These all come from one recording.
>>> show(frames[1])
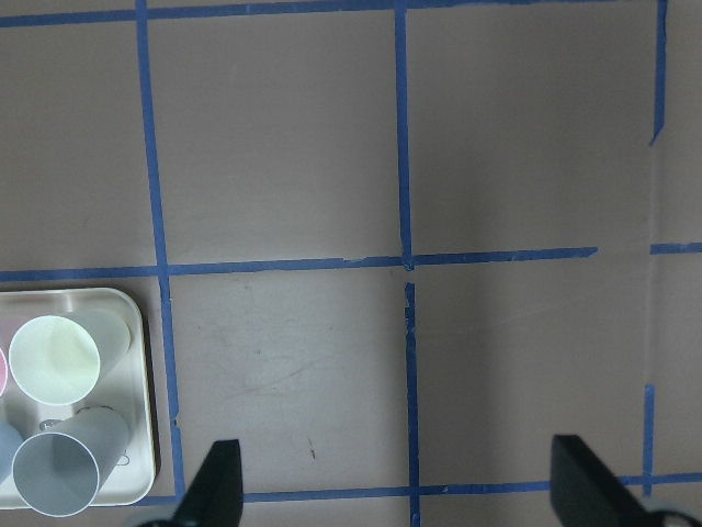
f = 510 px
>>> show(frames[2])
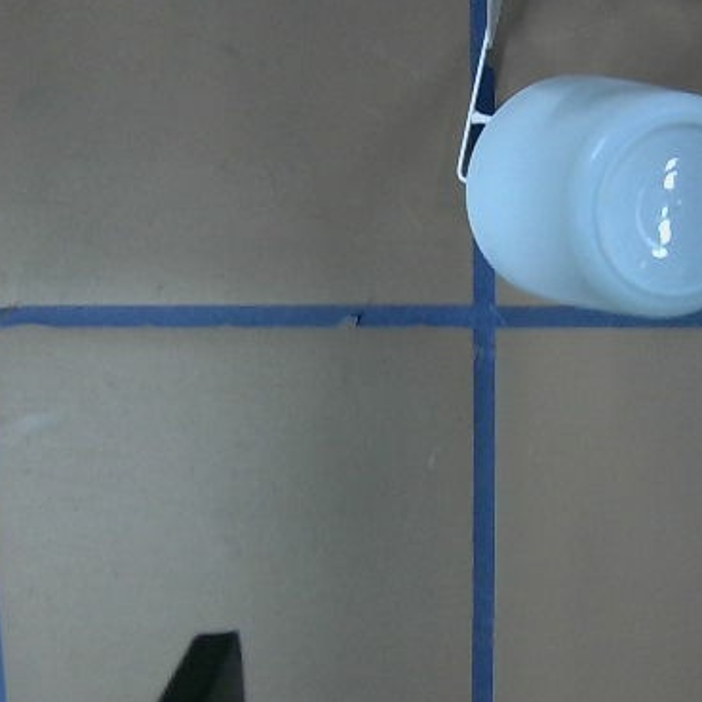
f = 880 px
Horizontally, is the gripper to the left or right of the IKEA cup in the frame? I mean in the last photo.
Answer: Left
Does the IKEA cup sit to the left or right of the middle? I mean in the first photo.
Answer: Left
